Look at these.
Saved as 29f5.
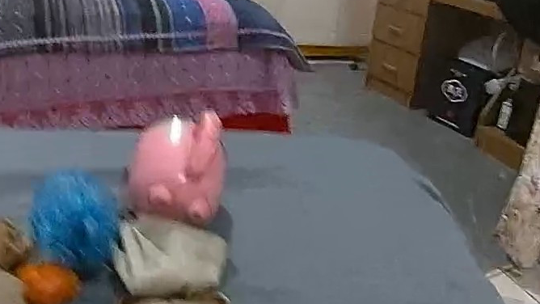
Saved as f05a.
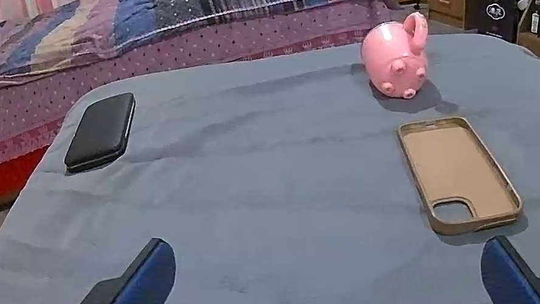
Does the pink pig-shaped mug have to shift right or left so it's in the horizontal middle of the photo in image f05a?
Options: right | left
left
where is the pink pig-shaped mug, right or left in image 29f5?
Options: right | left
left
